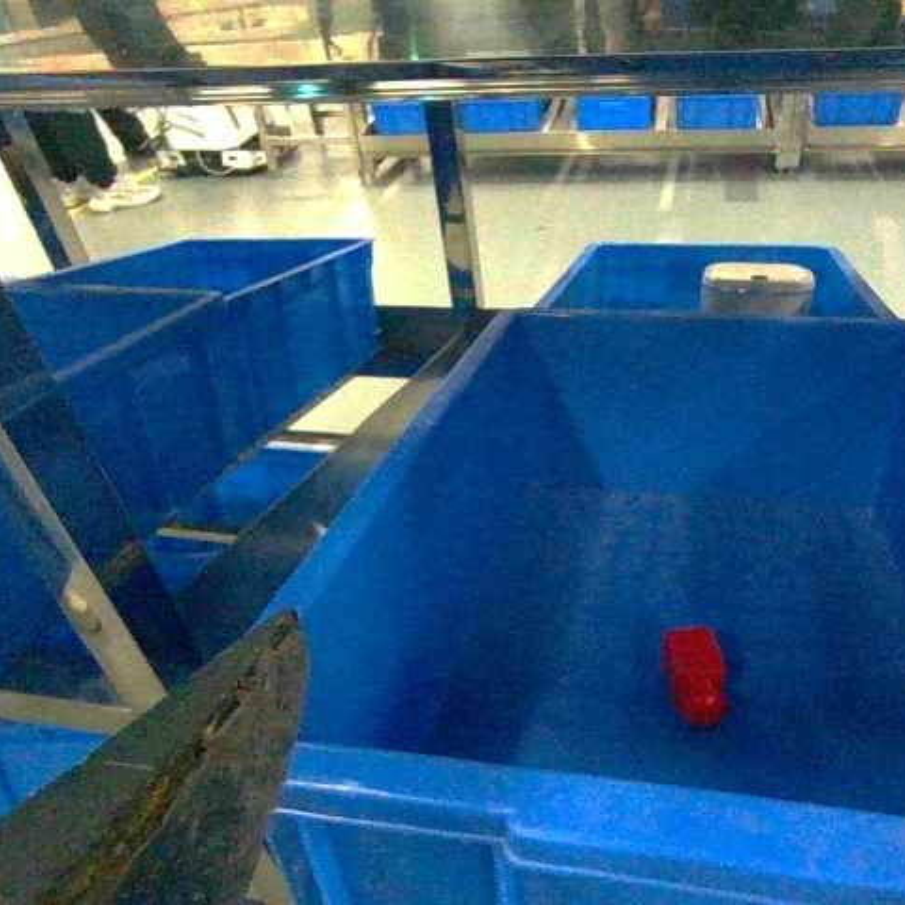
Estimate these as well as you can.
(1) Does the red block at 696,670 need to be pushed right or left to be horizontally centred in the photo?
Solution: Left.
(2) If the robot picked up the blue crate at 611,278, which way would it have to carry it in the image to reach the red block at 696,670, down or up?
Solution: Down.
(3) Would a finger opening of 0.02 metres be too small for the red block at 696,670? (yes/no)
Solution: Yes.
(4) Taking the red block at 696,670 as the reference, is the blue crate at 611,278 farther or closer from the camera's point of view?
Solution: Farther.
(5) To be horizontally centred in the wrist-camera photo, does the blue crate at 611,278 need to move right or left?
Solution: Left.
